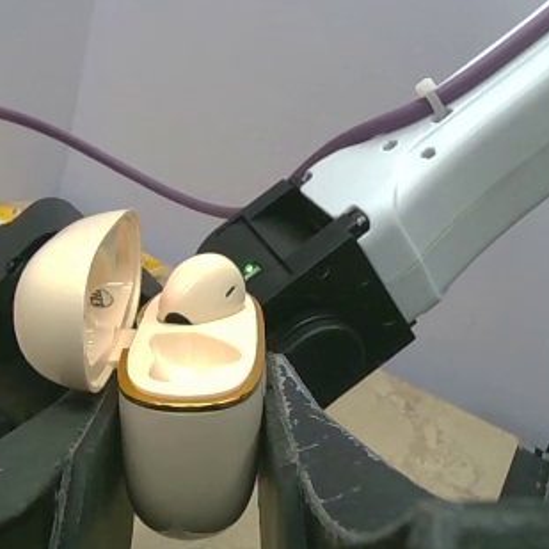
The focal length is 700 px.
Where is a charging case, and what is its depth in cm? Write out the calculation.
Location: (192, 379)
Edge pixels: (68, 228), (253, 486)
Size in pixels = sqrt((253 - 68)^2 + (486 - 228)^2) = 317 px
Real size: about 5.1 cm
Distance = focal length * real size / size in pixels = 700 * 5.1 / 317 = 11.3 cm
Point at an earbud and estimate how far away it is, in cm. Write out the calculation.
Location: (203, 290)
Edge pixels: (162, 289), (244, 289)
Size in pixels = 244 - 162 = 82 px
Real size: about 1.5 cm
Distance = focal length * real size / size in pixels = 700 * 1.5 / 82 = 12.8 cm
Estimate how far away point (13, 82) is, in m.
0.877
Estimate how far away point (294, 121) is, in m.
0.826
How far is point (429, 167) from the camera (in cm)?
25.3
